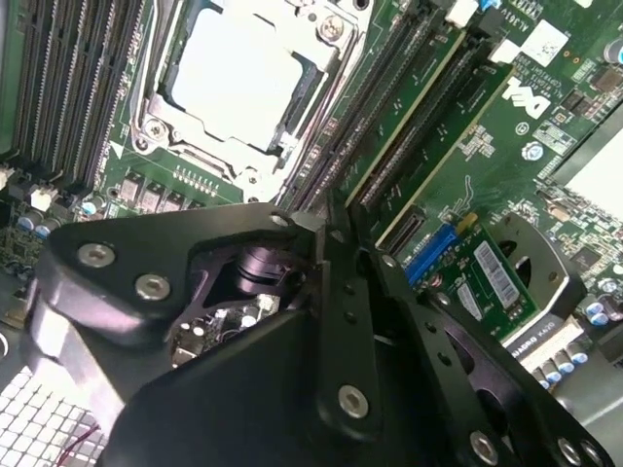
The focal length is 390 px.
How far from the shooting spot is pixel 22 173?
0.172m

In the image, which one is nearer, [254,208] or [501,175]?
[254,208]

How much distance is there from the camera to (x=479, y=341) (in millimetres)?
108

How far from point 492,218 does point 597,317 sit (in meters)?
0.081

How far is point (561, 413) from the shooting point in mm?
92

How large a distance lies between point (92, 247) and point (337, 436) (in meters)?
0.056

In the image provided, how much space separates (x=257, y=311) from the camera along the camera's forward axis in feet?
0.711

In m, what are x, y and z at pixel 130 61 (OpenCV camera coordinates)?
(-0.073, -0.068, 0.155)

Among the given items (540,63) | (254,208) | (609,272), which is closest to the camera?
(254,208)

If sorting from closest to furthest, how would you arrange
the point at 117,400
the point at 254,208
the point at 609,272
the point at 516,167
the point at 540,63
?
the point at 117,400
the point at 254,208
the point at 540,63
the point at 516,167
the point at 609,272

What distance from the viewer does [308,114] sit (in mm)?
158

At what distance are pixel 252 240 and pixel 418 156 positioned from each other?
85mm

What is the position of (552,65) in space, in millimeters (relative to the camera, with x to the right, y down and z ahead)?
(92, -63, 145)

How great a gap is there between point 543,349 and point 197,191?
194 millimetres

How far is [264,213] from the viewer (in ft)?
0.387

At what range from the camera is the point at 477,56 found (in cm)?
13.6

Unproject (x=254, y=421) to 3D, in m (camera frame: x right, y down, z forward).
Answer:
(-0.009, 0.030, 0.061)

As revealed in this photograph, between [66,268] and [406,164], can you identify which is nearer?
[66,268]

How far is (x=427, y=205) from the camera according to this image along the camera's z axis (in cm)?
17.9

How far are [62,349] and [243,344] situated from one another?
1.33 inches

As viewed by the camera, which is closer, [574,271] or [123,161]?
[574,271]

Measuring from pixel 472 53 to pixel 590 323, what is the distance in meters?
0.159

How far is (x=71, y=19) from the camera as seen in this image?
0.147m
